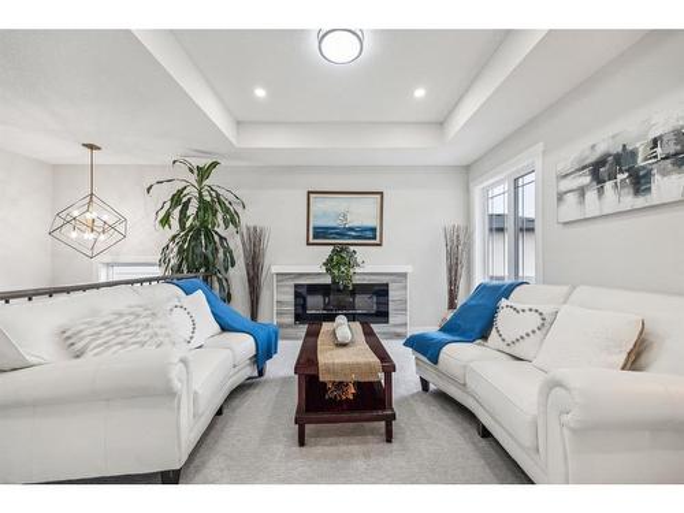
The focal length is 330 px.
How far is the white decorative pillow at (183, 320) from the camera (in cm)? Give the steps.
Opposite edges: (179, 298), (191, 348)
Physical size ≈ 35.3 cm
Size in pixels = √((191 - 179)² + (348 - 298)²) = 51 px
Depth = focal length × physical size / size in pixels = 330 × 35.3 / 51 = 228.4 cm
